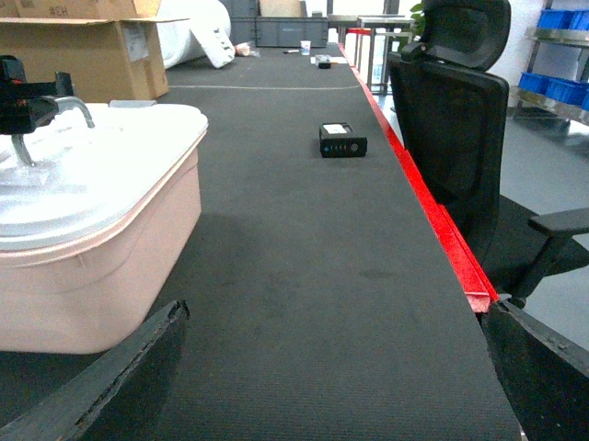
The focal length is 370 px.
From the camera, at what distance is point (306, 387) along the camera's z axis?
0.327 metres

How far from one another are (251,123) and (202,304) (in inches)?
28.27

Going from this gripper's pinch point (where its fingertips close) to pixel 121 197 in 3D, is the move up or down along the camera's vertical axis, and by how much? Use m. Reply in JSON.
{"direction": "up", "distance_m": 0.048}

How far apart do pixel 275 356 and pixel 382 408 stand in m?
0.106

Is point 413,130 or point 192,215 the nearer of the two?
point 192,215

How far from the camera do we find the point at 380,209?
600mm

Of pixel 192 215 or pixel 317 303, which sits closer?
pixel 317 303

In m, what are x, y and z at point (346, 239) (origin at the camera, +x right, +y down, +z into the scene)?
(0.065, 0.015, 0.524)

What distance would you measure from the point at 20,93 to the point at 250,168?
1.498ft

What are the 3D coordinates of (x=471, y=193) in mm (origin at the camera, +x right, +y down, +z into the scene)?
(441, -92, 948)

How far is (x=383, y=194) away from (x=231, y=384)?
43.0 centimetres

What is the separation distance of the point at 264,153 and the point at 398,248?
432 mm

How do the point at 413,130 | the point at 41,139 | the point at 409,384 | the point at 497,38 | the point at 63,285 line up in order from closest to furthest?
the point at 63,285 → the point at 409,384 → the point at 41,139 → the point at 497,38 → the point at 413,130

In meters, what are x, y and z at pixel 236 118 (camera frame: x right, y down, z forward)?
(-0.187, -0.319, 1.064)

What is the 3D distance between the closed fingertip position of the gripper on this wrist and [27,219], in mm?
245

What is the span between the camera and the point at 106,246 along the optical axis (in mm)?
283

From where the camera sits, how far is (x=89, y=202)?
26.7cm

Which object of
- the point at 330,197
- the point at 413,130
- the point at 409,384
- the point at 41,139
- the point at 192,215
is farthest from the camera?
the point at 413,130

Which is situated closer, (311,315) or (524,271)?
(311,315)

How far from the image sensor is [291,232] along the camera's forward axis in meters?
0.538

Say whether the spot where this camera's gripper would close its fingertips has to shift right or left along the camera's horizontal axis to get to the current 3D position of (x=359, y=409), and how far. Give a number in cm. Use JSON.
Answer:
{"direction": "right", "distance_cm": 4.0}

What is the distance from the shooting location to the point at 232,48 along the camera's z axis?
2.017 meters

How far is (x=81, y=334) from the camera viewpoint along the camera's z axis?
31.5cm

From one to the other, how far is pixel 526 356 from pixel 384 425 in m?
0.254

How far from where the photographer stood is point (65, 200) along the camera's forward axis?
270 millimetres

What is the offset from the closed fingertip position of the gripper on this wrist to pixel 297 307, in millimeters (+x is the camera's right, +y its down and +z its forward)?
(-12, 64, 305)

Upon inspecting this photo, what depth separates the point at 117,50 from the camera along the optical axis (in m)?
1.067
